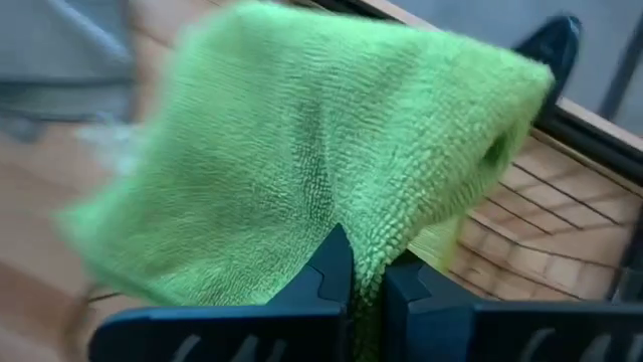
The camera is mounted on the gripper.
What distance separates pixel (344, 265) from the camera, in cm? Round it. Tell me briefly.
Judging by eye, pixel (344, 265) is 7 cm from the camera.
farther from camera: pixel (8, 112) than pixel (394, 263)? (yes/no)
Yes.
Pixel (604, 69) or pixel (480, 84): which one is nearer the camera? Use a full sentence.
Looking at pixel (604, 69) and pixel (480, 84), what sits nearer the lens is pixel (480, 84).
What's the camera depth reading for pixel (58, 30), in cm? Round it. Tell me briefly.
The range from the camera to pixel (58, 30) is 27 cm.
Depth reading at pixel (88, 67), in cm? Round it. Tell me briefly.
Judging by eye, pixel (88, 67) is 28 cm from the camera.
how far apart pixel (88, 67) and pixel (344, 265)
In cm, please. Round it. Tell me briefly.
Pixel (88, 67) and pixel (344, 265) are 32 cm apart.
